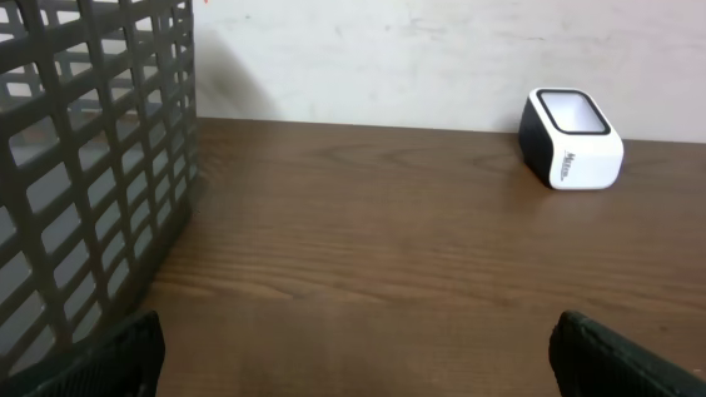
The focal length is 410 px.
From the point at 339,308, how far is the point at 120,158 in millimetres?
184

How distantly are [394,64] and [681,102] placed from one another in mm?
432

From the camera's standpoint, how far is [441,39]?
0.549m

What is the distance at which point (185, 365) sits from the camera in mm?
271

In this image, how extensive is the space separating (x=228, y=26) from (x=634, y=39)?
0.556m

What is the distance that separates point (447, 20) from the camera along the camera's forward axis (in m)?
0.536

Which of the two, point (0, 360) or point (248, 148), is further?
point (248, 148)

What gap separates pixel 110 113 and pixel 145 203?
8.7 centimetres

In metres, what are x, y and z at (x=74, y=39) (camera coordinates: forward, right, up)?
(0.185, -0.128, 0.073)

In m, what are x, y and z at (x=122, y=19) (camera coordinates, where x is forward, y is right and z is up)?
(0.224, -0.129, 0.100)

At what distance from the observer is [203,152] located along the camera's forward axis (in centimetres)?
52.4

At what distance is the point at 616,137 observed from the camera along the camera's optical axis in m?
0.462

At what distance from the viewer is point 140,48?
25.0cm

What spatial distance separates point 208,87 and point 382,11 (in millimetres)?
271

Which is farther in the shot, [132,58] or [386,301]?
[386,301]

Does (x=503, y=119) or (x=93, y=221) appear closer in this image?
(x=93, y=221)

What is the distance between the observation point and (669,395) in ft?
0.200

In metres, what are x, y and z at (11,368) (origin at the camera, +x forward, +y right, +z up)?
(0.175, -0.146, -0.073)

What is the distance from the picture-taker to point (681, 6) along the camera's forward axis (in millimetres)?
521

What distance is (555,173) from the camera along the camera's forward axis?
46.6cm

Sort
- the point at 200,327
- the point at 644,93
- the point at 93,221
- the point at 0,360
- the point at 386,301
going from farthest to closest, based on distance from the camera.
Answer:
the point at 644,93, the point at 386,301, the point at 200,327, the point at 93,221, the point at 0,360

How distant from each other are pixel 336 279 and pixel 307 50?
1.161ft

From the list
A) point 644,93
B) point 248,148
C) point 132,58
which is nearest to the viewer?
point 132,58
